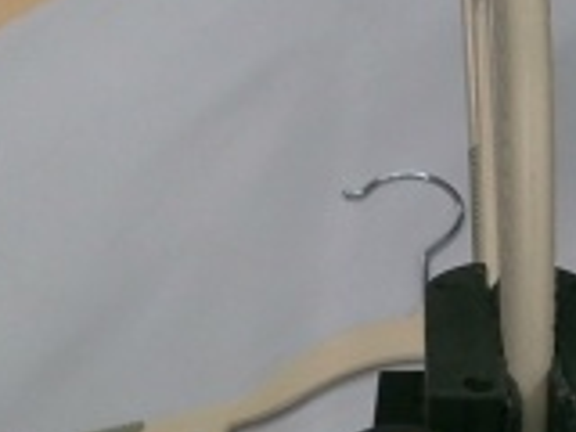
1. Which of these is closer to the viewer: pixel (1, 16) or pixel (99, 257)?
Pixel (99, 257)
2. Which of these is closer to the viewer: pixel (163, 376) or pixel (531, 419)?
Pixel (531, 419)
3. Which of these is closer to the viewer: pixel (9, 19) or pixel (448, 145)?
Pixel (448, 145)
